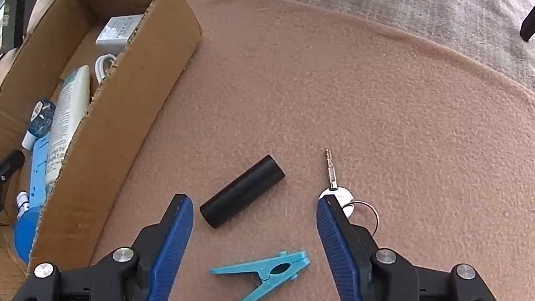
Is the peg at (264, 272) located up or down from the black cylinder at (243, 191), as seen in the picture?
Down
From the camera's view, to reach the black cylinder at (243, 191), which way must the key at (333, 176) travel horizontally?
Left
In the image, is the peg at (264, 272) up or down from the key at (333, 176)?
Down
